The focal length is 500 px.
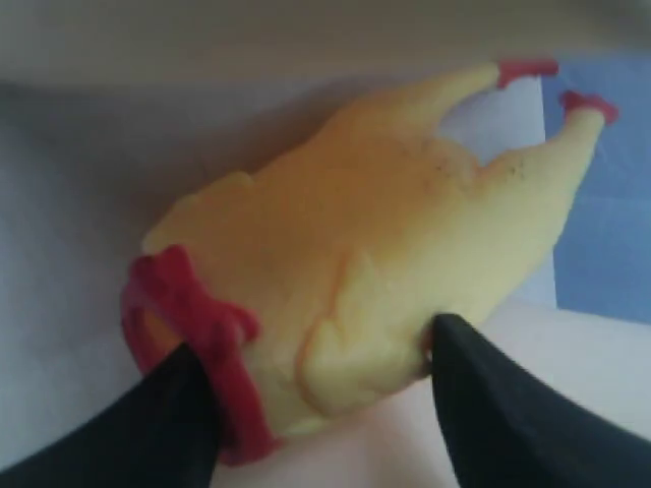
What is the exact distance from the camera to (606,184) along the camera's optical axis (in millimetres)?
424

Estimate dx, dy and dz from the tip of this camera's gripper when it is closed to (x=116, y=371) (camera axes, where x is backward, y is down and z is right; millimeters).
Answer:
(-32, 11, -64)

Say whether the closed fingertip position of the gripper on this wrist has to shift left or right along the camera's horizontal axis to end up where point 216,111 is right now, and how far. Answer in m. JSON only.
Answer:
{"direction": "left", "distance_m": 0.039}

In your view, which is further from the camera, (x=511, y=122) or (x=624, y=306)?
(x=624, y=306)

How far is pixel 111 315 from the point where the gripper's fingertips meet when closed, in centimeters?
7.2

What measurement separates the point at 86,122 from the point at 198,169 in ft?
0.122

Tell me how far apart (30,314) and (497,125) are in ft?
0.799

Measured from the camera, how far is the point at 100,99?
148 millimetres

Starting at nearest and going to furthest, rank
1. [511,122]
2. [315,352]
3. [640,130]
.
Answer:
[315,352] → [511,122] → [640,130]

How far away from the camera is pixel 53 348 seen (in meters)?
0.140

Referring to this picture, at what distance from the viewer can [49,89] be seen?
0.460 feet

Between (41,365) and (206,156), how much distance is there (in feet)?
0.261

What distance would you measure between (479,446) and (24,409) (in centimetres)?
11.8

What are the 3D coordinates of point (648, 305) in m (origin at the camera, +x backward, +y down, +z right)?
(-0.438, 0.071, 0.281)

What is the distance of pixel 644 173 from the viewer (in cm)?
40.5

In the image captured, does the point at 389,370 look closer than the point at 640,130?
Yes

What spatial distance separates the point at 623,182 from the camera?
41.6 cm

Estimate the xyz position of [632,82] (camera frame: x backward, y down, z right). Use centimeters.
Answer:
(-37.9, -10.5, 23.0)

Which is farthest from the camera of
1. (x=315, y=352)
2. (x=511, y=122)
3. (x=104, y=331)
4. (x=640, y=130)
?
(x=640, y=130)

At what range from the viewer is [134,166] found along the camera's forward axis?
15.6 cm

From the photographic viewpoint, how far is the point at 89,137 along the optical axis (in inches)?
5.80

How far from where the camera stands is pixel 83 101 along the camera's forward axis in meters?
0.146

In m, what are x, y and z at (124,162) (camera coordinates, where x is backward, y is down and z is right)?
(-0.155, -0.019, -0.061)

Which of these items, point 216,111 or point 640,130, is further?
point 640,130
